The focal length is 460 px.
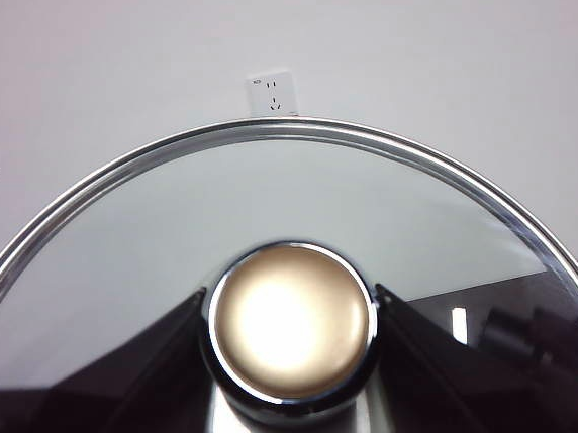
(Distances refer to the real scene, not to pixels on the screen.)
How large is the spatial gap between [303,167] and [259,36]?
0.250 meters

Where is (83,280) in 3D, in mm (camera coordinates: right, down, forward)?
(-335, 104, 755)

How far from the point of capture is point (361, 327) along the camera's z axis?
10.0cm

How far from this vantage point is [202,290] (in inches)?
4.96

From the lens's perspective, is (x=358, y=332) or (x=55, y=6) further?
(x=55, y=6)

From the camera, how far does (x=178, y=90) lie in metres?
0.796

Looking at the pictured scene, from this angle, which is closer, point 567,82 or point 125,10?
point 125,10

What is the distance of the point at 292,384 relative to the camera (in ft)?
0.312

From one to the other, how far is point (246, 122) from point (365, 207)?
60.1 centimetres

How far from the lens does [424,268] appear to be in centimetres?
81.6

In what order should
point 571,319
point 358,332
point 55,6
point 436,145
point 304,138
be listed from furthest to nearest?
point 436,145, point 55,6, point 304,138, point 571,319, point 358,332

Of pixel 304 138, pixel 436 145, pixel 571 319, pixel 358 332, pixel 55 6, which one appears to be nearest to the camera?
pixel 358 332

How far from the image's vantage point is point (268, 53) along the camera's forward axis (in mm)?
802

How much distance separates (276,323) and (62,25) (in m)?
0.812

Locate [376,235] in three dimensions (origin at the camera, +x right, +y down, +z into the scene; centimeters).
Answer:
(15.2, 3.3, 79.5)

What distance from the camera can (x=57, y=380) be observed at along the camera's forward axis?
2.587 feet

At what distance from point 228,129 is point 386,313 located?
11.1 cm

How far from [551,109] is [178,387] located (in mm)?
1051

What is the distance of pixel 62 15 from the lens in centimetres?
74.1

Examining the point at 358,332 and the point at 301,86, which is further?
the point at 301,86

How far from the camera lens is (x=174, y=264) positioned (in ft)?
2.559

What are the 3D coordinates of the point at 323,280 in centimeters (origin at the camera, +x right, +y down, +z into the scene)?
(0.8, 1.5, 10.5)
